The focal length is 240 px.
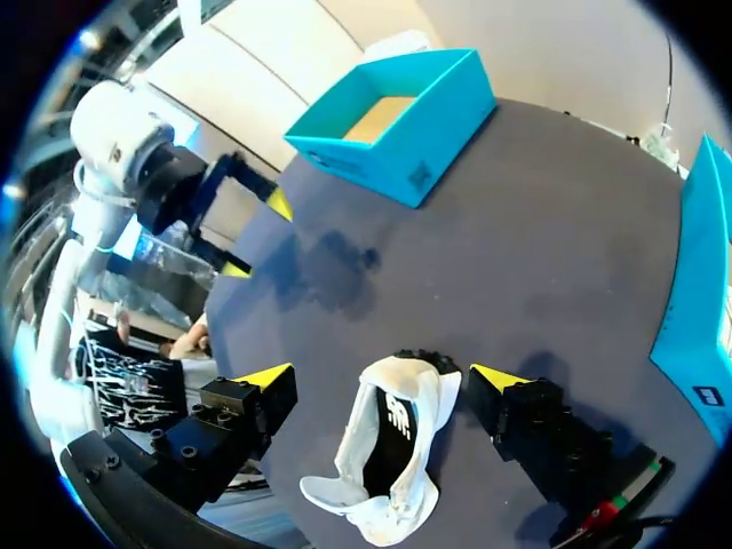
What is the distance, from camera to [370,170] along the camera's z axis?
0.336 metres

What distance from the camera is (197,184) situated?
0.178 metres

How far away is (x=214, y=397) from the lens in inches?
2.45

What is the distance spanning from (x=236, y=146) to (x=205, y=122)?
12.70 inches

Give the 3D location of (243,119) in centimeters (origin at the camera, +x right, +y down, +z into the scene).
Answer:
(-99.5, -115.4, 121.5)

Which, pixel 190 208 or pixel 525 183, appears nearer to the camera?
pixel 190 208

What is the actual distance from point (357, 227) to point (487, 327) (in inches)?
11.08

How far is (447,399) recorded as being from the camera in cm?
24.1

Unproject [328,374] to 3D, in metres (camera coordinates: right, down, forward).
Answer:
(-0.086, 0.150, 0.360)

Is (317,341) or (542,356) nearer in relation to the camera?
(542,356)

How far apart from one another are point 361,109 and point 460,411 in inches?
28.28

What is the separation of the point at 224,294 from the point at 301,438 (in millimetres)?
547

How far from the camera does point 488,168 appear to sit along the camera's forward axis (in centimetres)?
32.6

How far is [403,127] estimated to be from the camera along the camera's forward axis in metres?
0.265

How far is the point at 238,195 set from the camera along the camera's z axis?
1.528 meters

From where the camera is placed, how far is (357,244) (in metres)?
0.414

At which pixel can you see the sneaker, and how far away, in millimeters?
(389,458), 243 millimeters

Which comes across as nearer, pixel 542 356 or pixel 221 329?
pixel 542 356
